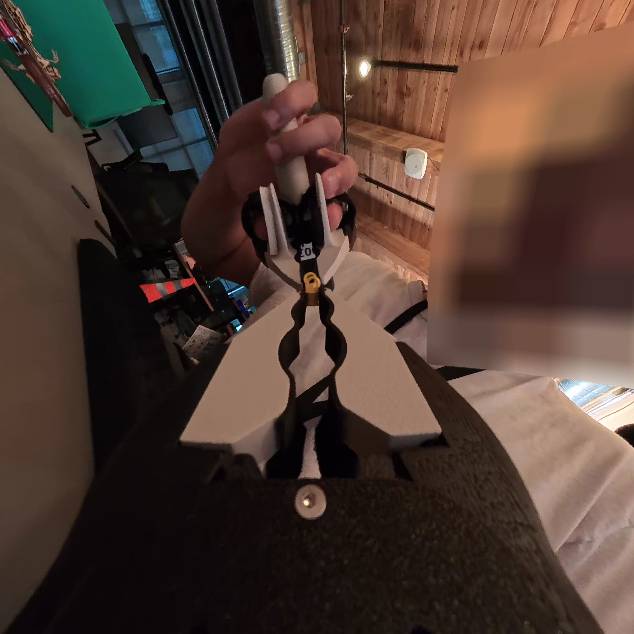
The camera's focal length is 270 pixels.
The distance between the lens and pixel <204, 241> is 15 inches.
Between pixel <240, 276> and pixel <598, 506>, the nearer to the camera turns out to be pixel <598, 506>.
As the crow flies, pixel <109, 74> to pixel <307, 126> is 48 inches.
